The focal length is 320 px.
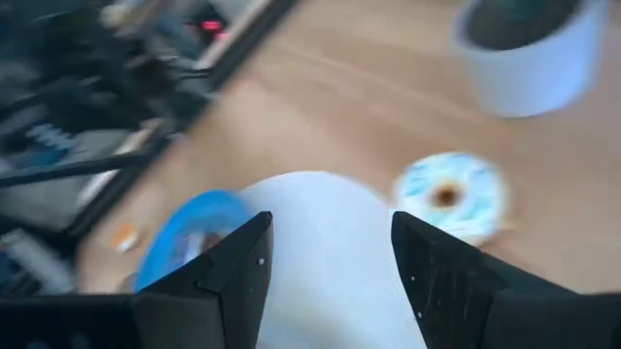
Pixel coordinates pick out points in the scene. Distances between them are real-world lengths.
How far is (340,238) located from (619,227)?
8.07 inches

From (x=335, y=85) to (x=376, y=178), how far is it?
7.10 inches

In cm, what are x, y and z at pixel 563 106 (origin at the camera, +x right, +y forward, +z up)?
(20.9, 25.7, 5.6)

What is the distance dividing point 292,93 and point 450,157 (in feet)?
0.984

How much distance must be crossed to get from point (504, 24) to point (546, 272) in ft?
0.602

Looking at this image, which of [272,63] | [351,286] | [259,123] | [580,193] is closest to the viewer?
[580,193]

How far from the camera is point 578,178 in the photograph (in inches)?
8.90

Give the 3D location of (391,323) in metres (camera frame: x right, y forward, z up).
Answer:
(0.063, 0.245, -0.116)

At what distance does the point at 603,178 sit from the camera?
21.7 centimetres

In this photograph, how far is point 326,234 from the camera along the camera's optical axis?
1.066 feet

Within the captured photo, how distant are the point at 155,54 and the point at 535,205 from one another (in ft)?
1.458

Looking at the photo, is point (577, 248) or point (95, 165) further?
point (95, 165)

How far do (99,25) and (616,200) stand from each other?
1.632 feet

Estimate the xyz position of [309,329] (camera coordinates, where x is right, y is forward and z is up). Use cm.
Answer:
(-0.1, 28.0, -13.8)

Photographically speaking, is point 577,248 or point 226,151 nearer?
point 577,248

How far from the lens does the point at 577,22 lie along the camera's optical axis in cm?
21.2

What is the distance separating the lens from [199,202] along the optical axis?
16.97 inches

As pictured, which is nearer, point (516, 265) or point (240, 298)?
point (240, 298)

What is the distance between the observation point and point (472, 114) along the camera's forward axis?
11.94 inches

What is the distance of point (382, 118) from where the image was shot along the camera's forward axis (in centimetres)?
36.7

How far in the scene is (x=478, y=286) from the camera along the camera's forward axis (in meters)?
0.063

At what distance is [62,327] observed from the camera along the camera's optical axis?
3.6cm

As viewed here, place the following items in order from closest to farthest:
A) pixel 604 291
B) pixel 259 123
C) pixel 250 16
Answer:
pixel 604 291, pixel 259 123, pixel 250 16
